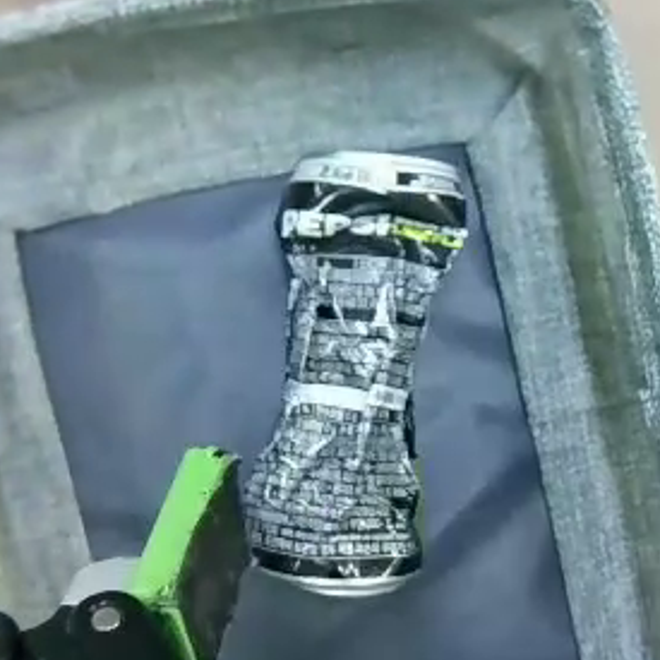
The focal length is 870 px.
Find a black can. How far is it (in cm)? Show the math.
Pixel: (354, 368)
Endpoints: (329, 587), (381, 154)
Apparent span = sqrt((381 - 329)^2 + (587 - 154)^2) = 436 px
Actual span: about 13.1 cm
Depth = focal length * actual span / apparent span = 870 * 13.1 / 436 = 26.1 cm
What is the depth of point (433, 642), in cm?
28.7
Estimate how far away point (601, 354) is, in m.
0.297
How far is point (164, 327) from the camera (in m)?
0.284
